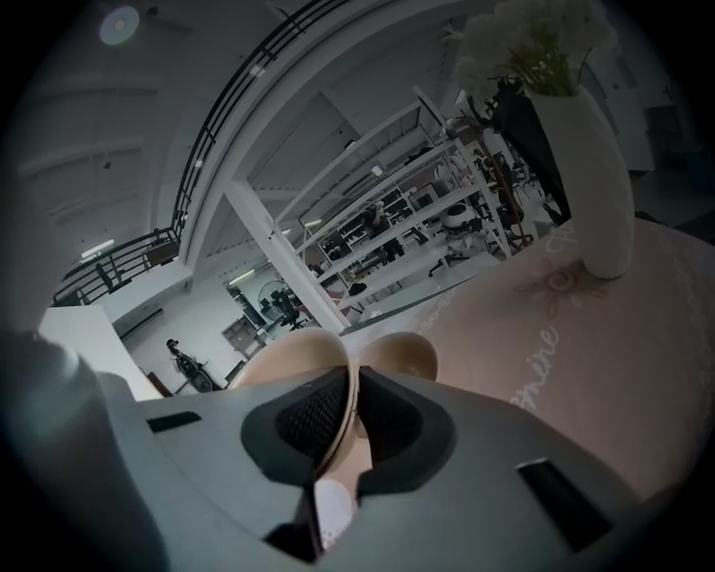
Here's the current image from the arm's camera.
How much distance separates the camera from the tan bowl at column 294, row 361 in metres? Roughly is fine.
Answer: 0.1 m
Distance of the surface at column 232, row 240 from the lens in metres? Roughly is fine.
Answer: 3.6 m
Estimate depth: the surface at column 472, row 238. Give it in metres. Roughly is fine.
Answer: 1.3 m
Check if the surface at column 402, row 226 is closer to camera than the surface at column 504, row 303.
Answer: No
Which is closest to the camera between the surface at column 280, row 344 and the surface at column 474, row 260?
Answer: The surface at column 280, row 344
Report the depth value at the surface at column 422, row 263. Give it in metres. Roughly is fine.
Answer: 1.6 m
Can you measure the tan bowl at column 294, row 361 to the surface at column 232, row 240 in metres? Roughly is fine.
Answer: 4.7 m
